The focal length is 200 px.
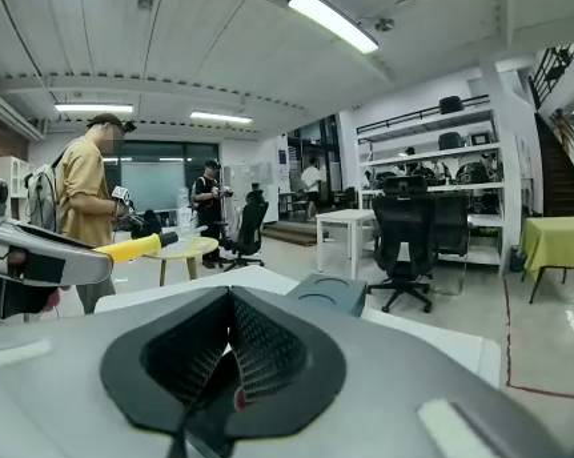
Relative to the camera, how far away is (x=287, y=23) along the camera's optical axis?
1.48 m

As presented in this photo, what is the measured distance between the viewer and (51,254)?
8.1cm

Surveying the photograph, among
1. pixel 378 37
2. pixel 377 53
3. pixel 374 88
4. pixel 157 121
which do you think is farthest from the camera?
pixel 157 121

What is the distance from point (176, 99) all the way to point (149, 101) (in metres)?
0.50

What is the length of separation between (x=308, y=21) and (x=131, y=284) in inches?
144.14

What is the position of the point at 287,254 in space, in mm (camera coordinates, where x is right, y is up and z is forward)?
(6, -446, 3533)

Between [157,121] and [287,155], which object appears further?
[287,155]

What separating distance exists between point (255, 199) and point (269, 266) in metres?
1.07

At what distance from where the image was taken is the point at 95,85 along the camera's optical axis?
4.610ft

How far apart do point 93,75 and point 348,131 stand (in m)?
6.01

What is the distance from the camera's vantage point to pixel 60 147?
2.16 metres

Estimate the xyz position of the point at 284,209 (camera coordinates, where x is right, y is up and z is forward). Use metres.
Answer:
(-0.063, 0.521, 5.543)

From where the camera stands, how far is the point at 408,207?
4.933ft

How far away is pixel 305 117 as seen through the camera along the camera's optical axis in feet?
13.38

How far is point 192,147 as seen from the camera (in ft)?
14.10

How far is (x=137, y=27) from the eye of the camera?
979 millimetres

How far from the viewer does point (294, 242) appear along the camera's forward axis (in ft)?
13.72

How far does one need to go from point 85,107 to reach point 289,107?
12.167 ft

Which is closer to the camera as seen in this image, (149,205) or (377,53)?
(377,53)

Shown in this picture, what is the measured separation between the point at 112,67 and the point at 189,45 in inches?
43.78

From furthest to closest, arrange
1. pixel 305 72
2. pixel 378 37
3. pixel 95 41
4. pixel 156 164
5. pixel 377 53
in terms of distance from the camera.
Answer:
pixel 156 164 > pixel 305 72 > pixel 377 53 > pixel 378 37 > pixel 95 41

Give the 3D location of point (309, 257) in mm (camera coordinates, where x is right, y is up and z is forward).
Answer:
(368, -463, 3358)
